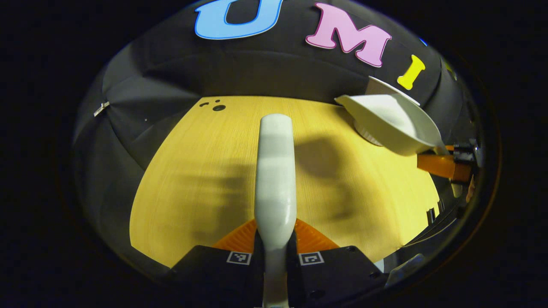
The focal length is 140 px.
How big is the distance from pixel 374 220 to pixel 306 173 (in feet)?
0.733

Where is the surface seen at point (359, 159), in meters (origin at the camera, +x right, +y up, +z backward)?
(0.259, -0.011, -0.357)

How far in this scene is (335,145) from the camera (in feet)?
1.290

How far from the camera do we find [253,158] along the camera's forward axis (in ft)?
1.097

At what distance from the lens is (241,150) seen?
350 mm

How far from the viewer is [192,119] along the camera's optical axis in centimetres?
44.8

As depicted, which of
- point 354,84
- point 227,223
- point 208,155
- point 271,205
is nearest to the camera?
point 271,205

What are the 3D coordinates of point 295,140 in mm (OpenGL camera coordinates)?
(63, 52, -393)

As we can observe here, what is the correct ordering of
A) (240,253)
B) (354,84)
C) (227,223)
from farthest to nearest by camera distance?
(354,84), (227,223), (240,253)

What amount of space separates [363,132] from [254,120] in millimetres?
404

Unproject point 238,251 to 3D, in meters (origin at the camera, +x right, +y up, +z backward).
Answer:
(-0.025, -0.078, -0.074)

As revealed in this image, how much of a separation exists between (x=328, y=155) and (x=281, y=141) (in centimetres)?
27.3

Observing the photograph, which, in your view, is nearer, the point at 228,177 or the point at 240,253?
the point at 240,253

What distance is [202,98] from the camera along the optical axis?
0.587 metres

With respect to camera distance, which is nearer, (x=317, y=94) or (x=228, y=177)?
(x=228, y=177)

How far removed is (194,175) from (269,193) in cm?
25.7

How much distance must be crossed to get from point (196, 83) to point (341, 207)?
762 millimetres

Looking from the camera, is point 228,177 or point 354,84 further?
point 354,84

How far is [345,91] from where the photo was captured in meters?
0.530

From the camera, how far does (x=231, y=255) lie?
0.062m

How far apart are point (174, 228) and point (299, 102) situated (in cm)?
68.0

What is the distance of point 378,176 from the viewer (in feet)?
1.029

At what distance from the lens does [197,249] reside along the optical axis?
2.37 inches
